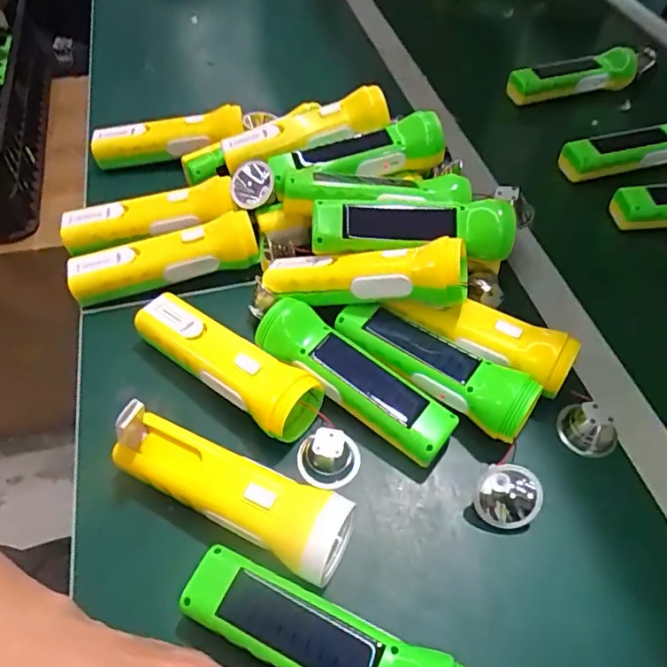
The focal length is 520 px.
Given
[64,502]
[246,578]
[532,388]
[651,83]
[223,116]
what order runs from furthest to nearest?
[64,502], [651,83], [223,116], [532,388], [246,578]

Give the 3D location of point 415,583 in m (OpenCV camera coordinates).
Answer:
(0.054, 0.164, 0.344)

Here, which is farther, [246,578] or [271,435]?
[271,435]

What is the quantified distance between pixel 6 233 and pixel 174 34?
69.7cm

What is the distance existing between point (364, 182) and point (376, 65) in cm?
47.0

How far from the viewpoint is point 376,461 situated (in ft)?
1.273

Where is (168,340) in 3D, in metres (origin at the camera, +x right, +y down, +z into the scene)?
(-0.129, 0.005, 0.410)

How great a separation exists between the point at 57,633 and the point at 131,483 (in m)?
0.111

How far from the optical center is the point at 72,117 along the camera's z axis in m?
1.047

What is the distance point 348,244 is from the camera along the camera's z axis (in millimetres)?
427

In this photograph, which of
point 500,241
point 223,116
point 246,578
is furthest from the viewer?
point 223,116

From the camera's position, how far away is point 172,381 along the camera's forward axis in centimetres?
42.7

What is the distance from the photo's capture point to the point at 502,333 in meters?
0.408

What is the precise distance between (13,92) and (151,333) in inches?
29.76

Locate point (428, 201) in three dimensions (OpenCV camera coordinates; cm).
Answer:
(8.1, -11.3, 44.6)

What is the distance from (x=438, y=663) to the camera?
28.1 centimetres

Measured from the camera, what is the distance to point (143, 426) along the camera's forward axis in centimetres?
37.1

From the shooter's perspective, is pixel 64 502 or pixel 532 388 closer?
pixel 532 388

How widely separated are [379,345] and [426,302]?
5.1cm

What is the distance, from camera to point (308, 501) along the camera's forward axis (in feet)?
1.074

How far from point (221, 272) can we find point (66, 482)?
2.899 feet

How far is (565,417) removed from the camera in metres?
0.407

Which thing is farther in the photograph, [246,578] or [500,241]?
[500,241]
